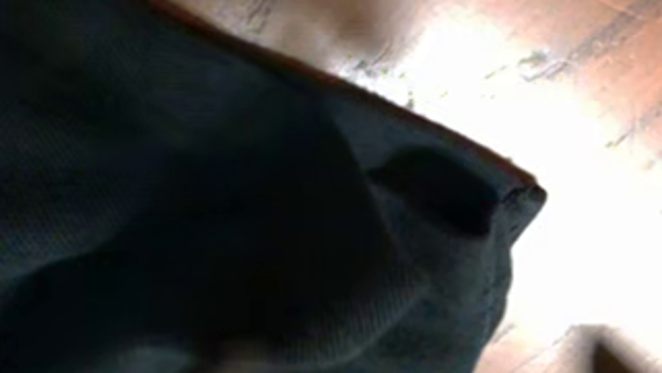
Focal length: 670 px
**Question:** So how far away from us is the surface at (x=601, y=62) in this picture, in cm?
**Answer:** The camera is 12.3 cm from the surface at (x=601, y=62).

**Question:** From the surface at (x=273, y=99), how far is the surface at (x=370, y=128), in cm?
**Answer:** Estimated: 1.9 cm.

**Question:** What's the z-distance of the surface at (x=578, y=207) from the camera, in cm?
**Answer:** That's 14.3 cm.

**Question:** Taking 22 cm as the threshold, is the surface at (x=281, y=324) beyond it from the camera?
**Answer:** no

